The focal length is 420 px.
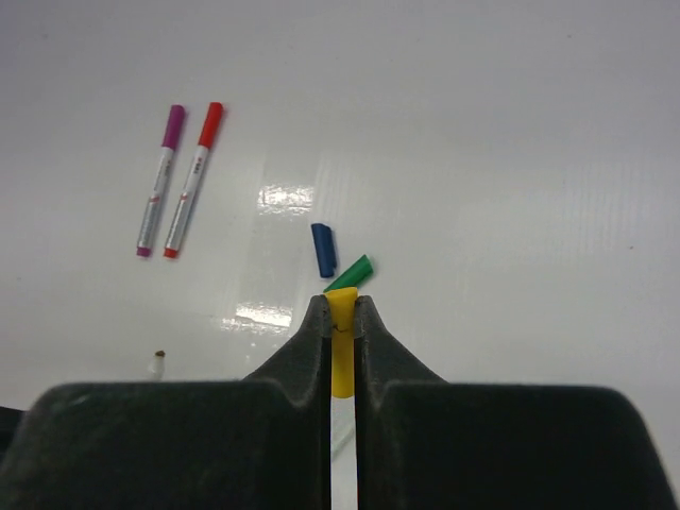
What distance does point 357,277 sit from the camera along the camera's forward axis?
0.303 m

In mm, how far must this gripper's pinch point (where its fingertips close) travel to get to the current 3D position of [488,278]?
168

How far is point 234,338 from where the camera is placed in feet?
1.071

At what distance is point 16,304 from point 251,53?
325 millimetres

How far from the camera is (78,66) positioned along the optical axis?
43.8 cm

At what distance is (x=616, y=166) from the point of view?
27.9cm

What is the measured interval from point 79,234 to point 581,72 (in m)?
0.447

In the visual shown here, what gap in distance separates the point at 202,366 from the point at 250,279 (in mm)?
77

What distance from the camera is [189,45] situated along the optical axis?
0.402 metres

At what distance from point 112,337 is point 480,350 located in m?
0.302

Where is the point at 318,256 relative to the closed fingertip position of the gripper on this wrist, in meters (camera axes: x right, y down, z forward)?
(-0.020, -0.019, 0.164)

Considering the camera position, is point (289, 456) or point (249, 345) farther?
point (249, 345)

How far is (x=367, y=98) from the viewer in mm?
339

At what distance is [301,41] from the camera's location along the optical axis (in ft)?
1.208

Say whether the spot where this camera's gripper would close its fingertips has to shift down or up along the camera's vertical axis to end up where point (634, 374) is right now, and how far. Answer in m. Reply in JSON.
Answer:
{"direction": "down", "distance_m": 0.054}

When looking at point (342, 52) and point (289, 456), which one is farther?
point (342, 52)

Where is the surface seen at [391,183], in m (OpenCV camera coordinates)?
(0.034, -0.059, 0.319)

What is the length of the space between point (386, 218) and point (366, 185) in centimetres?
3.2

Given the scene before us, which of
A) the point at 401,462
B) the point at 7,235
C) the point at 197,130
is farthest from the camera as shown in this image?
the point at 7,235

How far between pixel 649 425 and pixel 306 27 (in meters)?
0.396

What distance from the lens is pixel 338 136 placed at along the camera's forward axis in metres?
0.339

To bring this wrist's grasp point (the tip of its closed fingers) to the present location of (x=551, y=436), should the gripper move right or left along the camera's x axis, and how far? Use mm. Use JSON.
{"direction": "right", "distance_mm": 17}

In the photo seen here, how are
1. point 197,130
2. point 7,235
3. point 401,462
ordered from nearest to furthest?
point 401,462
point 197,130
point 7,235

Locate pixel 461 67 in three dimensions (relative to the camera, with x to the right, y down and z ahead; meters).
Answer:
(0.089, -0.151, 0.323)

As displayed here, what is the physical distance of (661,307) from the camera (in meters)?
0.256

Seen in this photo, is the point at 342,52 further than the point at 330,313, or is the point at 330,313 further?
the point at 342,52

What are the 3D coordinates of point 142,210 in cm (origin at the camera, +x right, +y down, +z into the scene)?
(-18.5, -4.5, 37.5)
